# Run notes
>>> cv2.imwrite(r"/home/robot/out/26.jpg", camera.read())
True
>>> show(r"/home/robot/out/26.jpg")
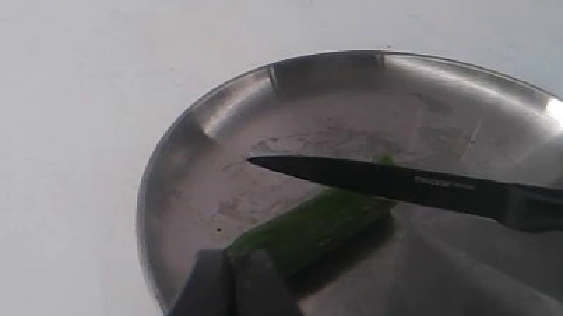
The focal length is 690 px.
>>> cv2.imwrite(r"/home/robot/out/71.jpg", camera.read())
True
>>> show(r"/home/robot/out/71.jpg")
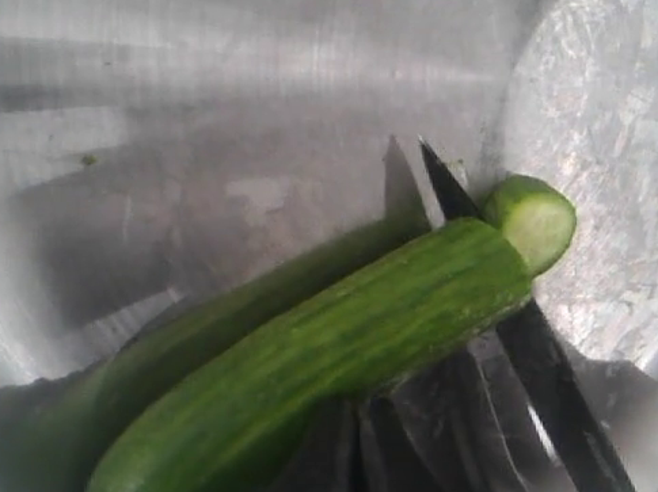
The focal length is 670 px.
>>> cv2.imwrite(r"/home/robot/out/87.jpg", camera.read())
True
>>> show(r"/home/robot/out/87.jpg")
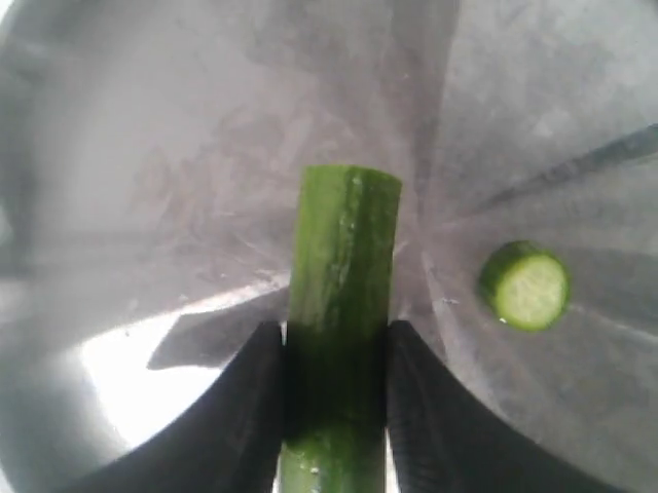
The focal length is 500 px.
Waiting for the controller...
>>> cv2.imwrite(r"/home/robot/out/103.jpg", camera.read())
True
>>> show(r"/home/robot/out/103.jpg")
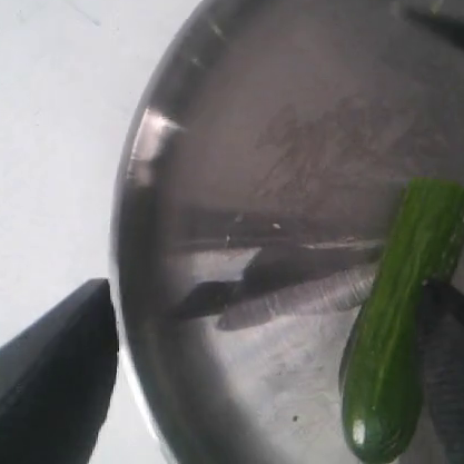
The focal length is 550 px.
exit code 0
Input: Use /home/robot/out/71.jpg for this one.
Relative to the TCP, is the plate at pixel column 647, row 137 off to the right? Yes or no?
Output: yes
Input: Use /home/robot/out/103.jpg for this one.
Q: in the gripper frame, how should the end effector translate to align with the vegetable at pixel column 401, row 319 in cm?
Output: To face the vegetable at pixel column 401, row 319 head-on, the hand should translate 4.1 centimetres right and 2.9 centimetres down.
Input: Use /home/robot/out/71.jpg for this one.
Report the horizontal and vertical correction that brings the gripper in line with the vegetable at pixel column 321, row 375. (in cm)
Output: The lateral and vertical move bringing the gripper in line with the vegetable at pixel column 321, row 375 is 0.6 centimetres left and 1.7 centimetres up.
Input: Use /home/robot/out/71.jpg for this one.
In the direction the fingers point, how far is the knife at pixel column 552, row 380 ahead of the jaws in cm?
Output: Depth-wise, along the approach, the knife at pixel column 552, row 380 lies in front of the fingers by 3.4 centimetres.
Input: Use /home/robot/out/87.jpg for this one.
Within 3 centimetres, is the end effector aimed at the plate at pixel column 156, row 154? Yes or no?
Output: no
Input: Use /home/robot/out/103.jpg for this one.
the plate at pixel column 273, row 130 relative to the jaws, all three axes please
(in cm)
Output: The move that takes the tool tip to the plate at pixel column 273, row 130, in its own frame, is 0.3 centimetres right, 1.3 centimetres up and 10.1 centimetres forward.
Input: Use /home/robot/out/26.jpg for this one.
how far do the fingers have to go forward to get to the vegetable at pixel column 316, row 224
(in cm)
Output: Counting only the direction the gripper points, the vegetable at pixel column 316, row 224 is ahead of the jaw tips by 16.0 centimetres.
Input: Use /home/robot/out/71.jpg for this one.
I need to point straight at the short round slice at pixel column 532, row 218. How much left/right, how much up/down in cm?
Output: The sideways and vertical offset from the gripper's axis to the short round slice at pixel column 532, row 218 is 3.9 centimetres right and 3.1 centimetres up.
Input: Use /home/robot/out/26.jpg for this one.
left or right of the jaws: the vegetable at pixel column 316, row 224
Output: With respect to the fingers, the vegetable at pixel column 316, row 224 is located on the right.
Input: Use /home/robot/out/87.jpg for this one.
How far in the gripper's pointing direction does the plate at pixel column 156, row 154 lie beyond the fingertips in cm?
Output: Along where the gripper points, the separation between its tips and the plate at pixel column 156, row 154 is 5.3 centimetres.
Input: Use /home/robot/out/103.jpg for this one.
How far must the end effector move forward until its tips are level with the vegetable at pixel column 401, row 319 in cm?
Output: The fingertips would come level with the vegetable at pixel column 401, row 319 after a forward move of 4.0 centimetres.
